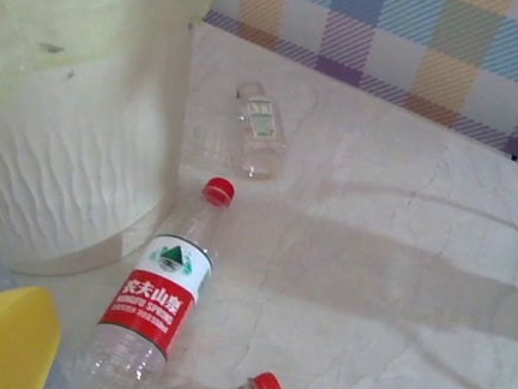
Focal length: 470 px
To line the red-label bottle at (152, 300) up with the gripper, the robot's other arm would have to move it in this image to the right.
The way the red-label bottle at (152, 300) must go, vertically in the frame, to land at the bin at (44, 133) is up.
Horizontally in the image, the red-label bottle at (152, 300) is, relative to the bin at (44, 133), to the right.
